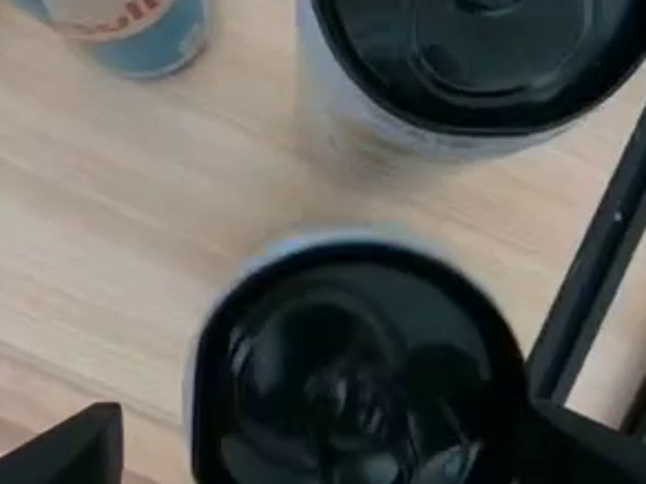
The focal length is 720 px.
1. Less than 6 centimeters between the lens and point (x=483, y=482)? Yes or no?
no
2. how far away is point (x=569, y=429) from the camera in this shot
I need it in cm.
approx. 9.4 centimeters
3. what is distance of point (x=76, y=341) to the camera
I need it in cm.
approx. 26.6 centimeters
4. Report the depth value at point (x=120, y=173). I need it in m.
approx. 0.265 meters
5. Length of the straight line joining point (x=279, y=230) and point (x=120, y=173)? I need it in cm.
approx. 6.3 centimeters
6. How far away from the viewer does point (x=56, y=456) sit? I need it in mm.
approx. 79 millimeters
